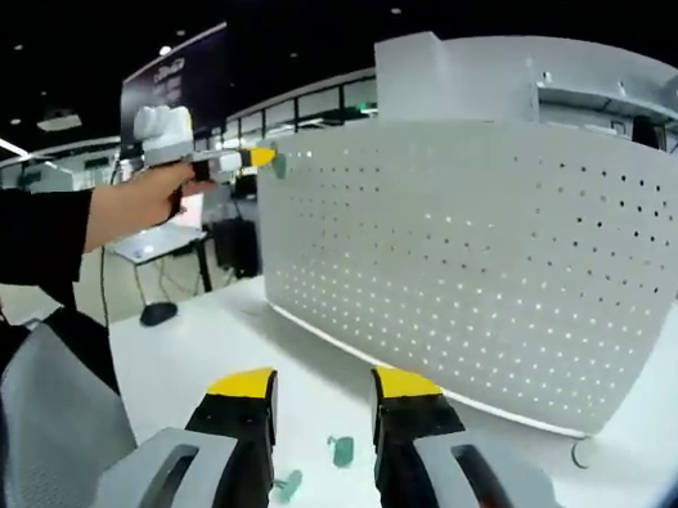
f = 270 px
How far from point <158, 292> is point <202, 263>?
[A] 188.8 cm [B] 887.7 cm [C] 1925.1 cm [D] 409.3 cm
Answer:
[A]
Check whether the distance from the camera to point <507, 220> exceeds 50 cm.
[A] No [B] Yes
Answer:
[A]
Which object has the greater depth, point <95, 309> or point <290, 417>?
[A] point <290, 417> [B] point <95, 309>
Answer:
[B]
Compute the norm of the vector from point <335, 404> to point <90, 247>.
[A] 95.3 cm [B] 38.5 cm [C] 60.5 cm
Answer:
[B]
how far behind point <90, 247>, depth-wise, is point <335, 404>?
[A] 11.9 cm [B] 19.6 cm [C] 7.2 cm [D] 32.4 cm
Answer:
[A]
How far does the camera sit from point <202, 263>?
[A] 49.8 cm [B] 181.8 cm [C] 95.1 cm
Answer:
[C]
